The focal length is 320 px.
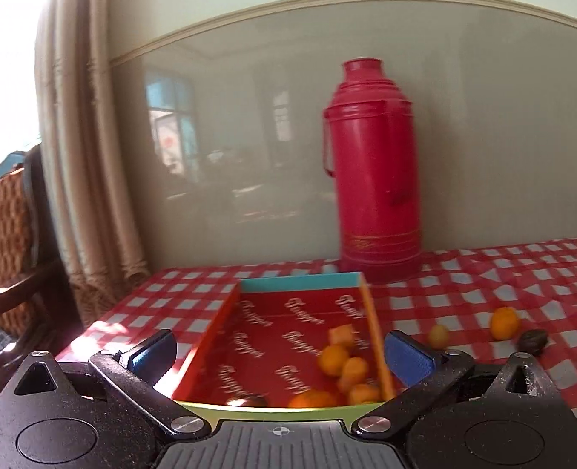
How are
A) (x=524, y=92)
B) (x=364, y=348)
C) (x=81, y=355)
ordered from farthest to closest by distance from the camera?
(x=524, y=92) > (x=81, y=355) > (x=364, y=348)

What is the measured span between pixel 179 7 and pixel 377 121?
554mm

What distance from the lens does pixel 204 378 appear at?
0.886ft

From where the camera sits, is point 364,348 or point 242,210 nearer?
point 364,348

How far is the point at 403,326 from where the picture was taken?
0.362 m

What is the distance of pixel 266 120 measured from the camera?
60.6 cm

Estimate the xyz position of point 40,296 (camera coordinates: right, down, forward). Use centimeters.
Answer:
(-60.3, 14.0, 58.9)

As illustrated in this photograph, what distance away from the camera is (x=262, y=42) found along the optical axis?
0.565 meters

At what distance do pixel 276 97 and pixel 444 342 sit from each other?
20.48 inches

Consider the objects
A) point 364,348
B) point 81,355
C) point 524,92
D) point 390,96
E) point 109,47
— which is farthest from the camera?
point 109,47

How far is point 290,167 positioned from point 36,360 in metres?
0.583

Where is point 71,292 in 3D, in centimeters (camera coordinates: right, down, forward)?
(-56.0, 14.0, 67.6)

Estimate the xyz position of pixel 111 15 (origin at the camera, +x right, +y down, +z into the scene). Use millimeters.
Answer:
(-463, -597, 603)

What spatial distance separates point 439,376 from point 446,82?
620mm

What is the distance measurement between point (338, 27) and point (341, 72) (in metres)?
0.102

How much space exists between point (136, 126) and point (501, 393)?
0.783 m

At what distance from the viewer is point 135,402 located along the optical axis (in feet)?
0.209

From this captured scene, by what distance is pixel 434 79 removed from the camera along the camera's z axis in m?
0.522

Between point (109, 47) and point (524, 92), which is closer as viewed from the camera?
point (524, 92)

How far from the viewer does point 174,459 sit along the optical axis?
1.80 inches

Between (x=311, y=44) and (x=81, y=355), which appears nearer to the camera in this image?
(x=81, y=355)

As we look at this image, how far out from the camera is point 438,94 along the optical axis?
529 millimetres

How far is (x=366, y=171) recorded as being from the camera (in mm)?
456
